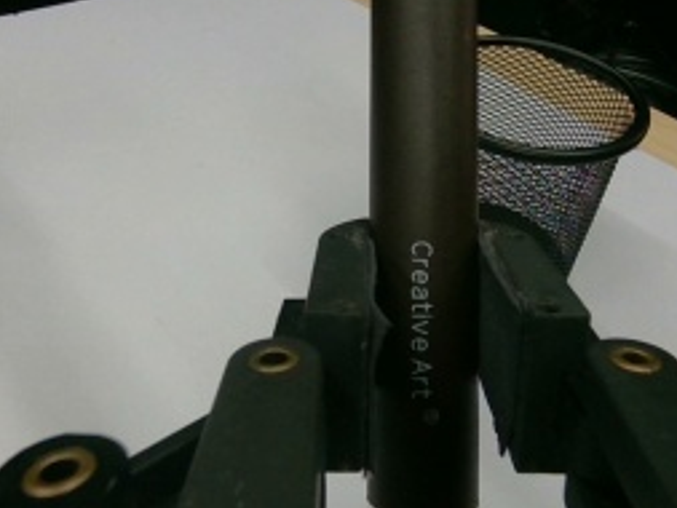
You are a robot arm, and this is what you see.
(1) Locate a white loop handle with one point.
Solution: not found
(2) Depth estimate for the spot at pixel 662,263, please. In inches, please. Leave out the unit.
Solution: 11.3
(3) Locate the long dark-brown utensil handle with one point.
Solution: 421,247
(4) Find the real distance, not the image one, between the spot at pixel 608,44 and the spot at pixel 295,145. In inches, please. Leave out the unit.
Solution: 73.3
